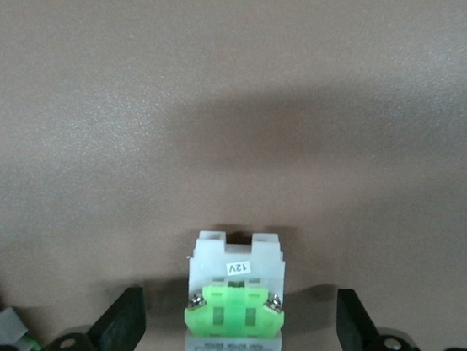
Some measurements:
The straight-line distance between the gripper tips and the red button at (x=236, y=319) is 1.7 in.
